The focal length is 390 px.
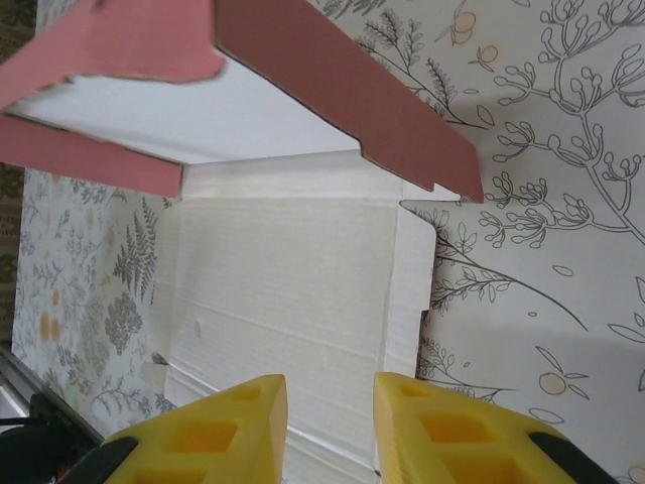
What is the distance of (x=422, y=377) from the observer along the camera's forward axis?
0.573 ft

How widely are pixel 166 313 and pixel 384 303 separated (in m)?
0.200

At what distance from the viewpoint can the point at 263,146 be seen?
0.211 meters

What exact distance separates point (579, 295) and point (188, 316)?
9.81 inches

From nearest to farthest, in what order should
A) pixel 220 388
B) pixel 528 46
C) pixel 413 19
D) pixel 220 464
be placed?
pixel 220 464
pixel 528 46
pixel 413 19
pixel 220 388

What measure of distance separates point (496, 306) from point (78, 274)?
44.4 centimetres

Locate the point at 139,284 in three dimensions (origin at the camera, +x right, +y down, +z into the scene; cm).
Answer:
(-16.3, 3.8, 34.4)

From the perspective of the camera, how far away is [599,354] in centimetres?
13.5

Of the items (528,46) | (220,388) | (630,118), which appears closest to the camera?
(630,118)

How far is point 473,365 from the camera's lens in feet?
0.529

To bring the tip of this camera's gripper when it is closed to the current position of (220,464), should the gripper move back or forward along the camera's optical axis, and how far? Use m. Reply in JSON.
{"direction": "back", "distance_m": 0.036}

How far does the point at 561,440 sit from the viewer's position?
0.061 meters

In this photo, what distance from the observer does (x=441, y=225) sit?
6.80 inches

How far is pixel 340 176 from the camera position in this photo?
210mm

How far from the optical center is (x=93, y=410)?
0.394 m

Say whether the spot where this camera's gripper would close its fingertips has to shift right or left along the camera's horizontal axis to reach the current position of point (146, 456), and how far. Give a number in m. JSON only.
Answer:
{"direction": "left", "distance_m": 0.028}

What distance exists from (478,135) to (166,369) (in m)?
0.279

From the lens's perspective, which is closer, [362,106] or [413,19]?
[362,106]

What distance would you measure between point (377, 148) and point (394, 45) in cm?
11.5

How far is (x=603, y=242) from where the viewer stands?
0.136 metres

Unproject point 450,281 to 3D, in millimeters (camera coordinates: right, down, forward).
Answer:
(54, 17, 169)

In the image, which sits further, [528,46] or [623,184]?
[528,46]

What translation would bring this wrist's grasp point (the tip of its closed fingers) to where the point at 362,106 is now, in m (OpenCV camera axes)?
(0.008, -0.070, 0.005)

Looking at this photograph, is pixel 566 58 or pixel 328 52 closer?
pixel 328 52

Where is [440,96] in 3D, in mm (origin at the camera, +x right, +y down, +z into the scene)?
(52, -65, 176)

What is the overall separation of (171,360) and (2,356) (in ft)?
1.588

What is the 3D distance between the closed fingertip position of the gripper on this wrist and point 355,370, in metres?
0.109
